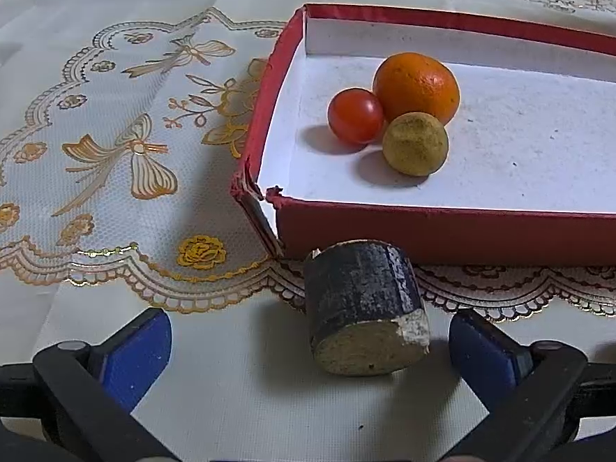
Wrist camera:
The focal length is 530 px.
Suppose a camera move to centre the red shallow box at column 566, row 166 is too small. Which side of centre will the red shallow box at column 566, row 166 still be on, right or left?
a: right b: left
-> a: right
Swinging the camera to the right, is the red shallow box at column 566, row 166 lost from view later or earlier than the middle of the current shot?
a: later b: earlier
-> a: later
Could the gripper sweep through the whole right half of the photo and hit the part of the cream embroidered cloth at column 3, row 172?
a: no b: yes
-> a: no
